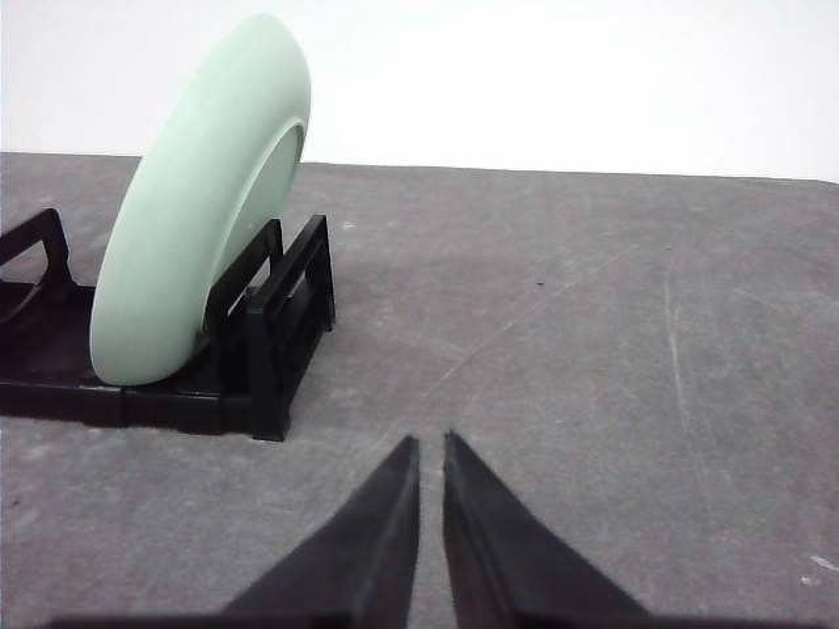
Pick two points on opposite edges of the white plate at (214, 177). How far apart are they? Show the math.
Actual span ≈ 17.3 cm
Opposite edges: (97, 372), (297, 46)
Span in pixels = √((297 − 97)² + (372 − 46)²) = 382 px
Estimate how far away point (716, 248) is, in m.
0.516
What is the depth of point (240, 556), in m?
0.246
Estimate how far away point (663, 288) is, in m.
0.452
